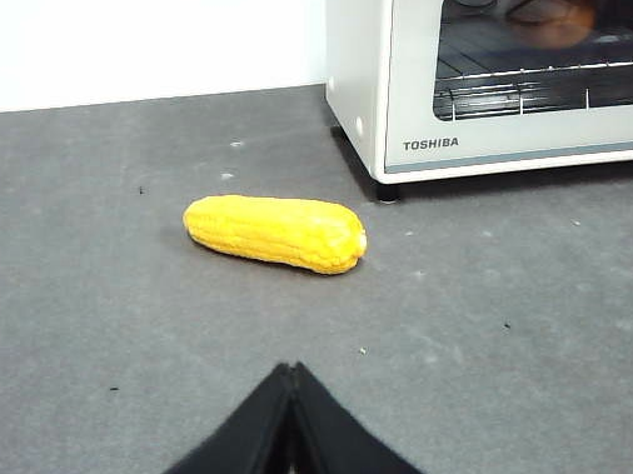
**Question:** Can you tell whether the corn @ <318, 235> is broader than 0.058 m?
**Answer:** no

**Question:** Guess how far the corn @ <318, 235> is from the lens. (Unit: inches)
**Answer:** 13.8

